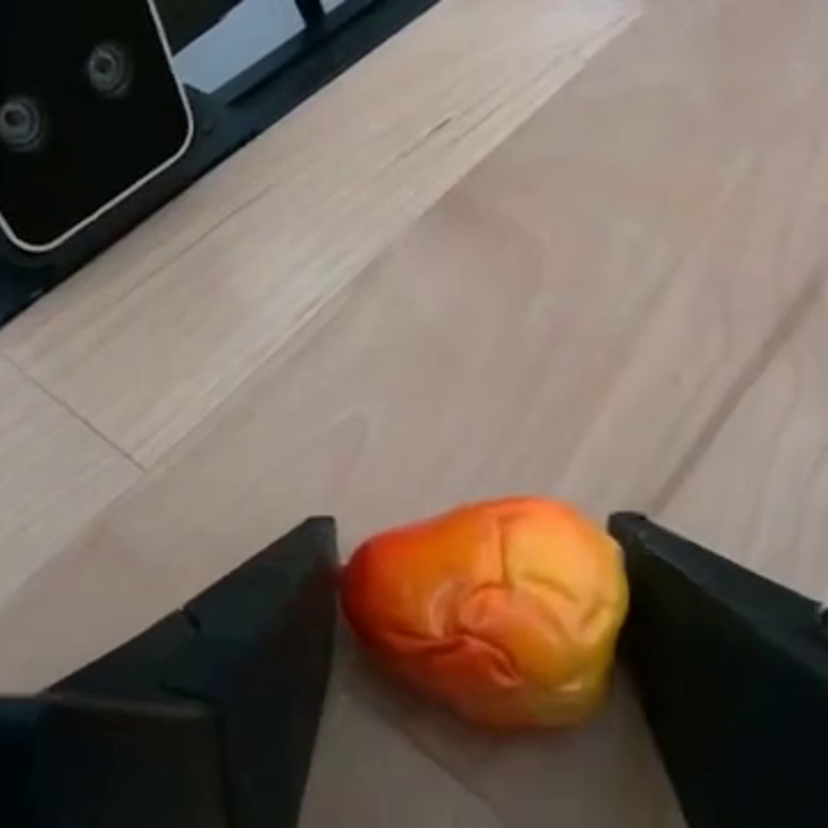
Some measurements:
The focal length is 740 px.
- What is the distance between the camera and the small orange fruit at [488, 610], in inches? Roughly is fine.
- About 3 inches.
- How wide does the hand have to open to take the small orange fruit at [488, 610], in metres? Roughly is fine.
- About 0.04 metres.
